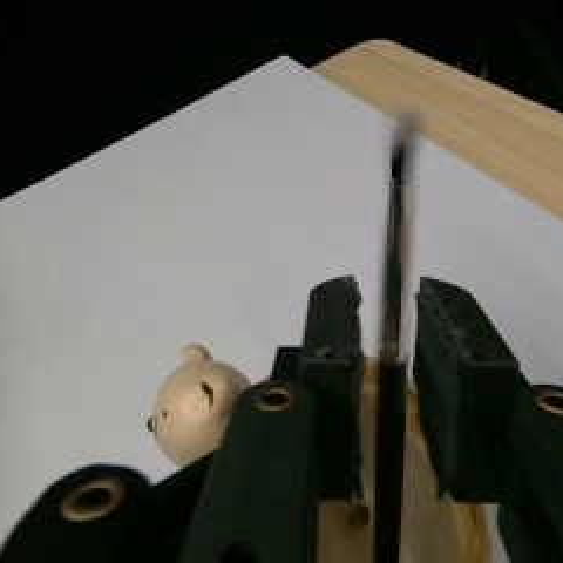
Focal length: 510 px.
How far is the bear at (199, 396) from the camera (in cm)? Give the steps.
Actual span ≈ 2.4 cm
Edges: (167, 458), (217, 362)
Apparent span = √((217 − 167)² + (458 − 362)²) = 108 px
Depth = focal length × actual span ÷ apparent span = 510 × 2.4 ÷ 108 = 11.3 cm
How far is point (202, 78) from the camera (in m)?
0.63
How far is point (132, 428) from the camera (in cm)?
24.5
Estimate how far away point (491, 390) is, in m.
0.07
